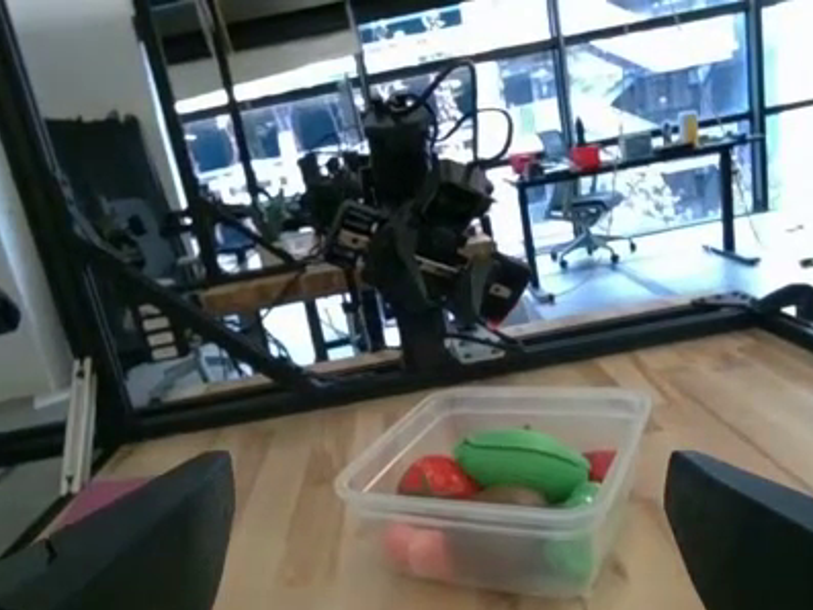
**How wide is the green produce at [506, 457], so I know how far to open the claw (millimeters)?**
38

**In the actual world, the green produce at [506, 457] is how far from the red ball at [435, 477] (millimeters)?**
49

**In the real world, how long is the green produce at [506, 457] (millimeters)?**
87

